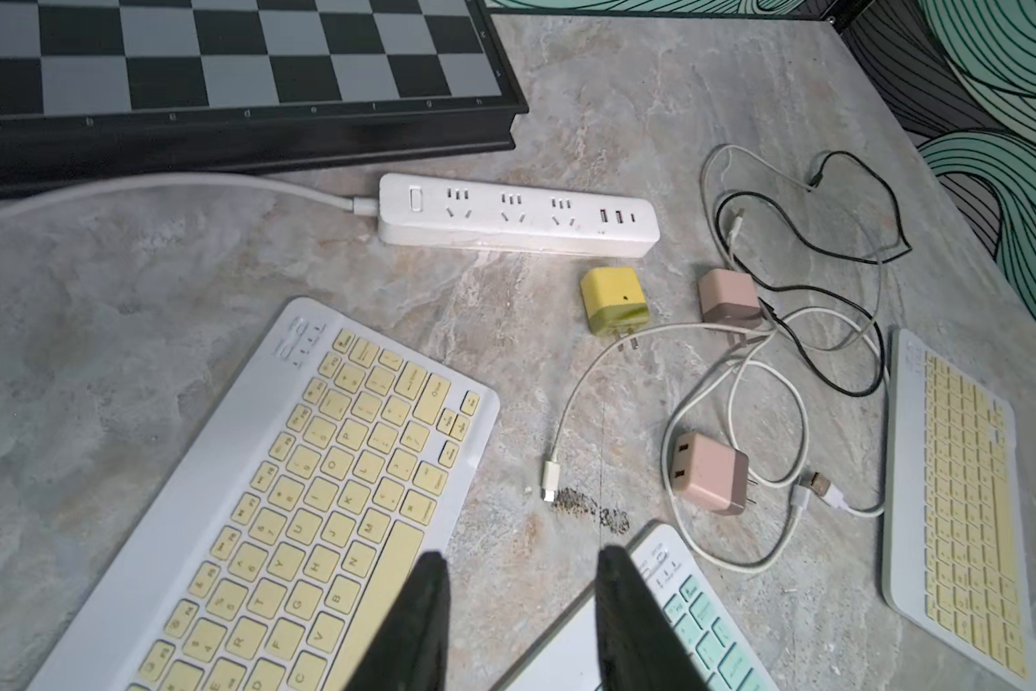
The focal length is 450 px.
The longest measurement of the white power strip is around 223 millimeters.
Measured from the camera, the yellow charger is 336 millimeters away.
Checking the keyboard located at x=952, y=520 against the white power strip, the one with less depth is the white power strip.
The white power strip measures 47 millimeters across.
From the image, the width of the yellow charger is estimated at 46 millimeters.
